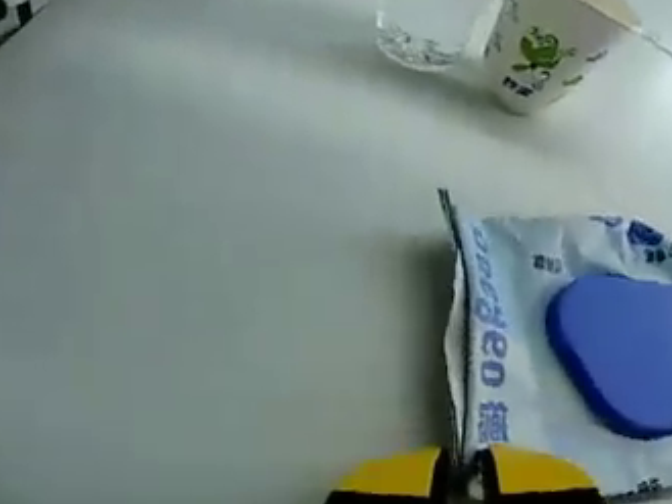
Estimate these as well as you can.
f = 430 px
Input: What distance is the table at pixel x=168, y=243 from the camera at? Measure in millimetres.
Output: 147
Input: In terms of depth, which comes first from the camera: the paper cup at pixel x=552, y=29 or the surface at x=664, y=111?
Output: paper cup at pixel x=552, y=29
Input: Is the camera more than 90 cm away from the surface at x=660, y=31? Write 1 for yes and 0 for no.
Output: 0
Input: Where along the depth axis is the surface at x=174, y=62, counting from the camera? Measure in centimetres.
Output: 19.2
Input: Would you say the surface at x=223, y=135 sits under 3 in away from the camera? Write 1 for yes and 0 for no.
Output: 0
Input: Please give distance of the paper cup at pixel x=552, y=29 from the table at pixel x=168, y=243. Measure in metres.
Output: 0.187
